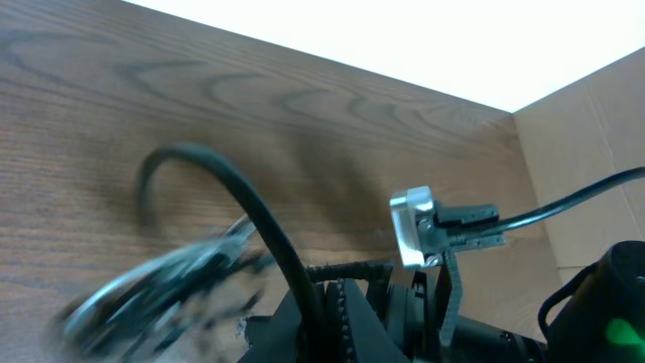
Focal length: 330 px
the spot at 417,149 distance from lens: 630 mm
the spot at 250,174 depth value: 433 mm
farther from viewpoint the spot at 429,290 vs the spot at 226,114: The spot at 226,114
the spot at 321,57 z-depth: 569 mm
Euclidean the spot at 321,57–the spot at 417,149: 247 mm
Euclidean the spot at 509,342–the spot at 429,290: 49 mm
